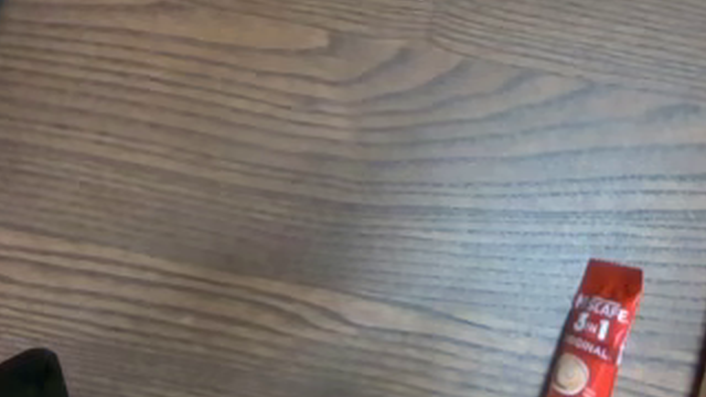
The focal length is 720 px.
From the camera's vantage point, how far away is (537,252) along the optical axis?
0.332 metres

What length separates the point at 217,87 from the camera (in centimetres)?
35.2

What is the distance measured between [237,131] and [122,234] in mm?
70

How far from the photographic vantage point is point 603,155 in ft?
1.101

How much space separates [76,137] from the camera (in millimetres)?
352

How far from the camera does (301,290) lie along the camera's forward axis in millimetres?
336

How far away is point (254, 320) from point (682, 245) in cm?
20.2

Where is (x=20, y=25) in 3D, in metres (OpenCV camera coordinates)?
(-0.160, -0.085, 0.362)

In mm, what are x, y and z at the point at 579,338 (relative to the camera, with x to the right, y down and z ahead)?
(100, 62, 313)

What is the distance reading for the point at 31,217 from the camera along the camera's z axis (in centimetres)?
34.8

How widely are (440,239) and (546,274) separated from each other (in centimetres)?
5.2

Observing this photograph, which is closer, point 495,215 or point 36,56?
point 495,215

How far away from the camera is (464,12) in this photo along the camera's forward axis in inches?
13.77

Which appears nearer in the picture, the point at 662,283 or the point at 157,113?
the point at 662,283

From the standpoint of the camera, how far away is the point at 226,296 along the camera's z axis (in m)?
0.338

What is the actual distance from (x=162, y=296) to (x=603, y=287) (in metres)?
0.199

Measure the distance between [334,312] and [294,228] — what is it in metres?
0.043

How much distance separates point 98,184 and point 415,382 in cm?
17.2

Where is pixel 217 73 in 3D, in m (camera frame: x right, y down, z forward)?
(-0.064, -0.061, 0.352)

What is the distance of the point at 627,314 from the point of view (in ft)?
0.996
